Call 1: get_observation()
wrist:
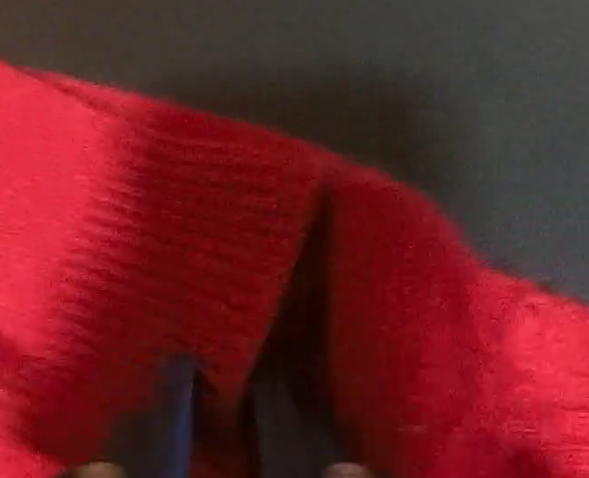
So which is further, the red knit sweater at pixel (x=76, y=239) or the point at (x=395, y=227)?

red knit sweater at pixel (x=76, y=239)

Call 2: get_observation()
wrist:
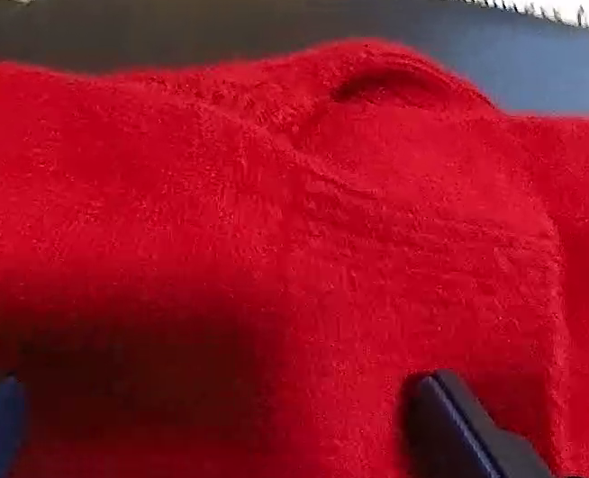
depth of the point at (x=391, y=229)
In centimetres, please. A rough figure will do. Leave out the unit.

12

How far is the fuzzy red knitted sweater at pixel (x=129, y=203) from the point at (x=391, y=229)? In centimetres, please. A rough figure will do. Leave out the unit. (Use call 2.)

6

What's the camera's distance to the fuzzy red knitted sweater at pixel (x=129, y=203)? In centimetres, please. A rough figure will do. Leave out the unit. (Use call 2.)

12

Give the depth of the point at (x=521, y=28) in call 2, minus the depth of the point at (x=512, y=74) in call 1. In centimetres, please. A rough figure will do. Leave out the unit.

10

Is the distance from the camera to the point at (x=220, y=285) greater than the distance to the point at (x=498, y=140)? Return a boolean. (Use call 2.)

False

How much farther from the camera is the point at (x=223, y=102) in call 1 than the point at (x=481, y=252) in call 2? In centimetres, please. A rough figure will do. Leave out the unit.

4

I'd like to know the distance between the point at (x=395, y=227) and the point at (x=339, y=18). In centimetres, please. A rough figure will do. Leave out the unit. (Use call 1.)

8

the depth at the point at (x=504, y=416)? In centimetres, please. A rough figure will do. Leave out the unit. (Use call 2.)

10

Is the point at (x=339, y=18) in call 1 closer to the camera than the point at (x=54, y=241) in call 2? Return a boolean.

False

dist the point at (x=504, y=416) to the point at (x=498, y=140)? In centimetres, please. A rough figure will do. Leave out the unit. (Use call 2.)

8

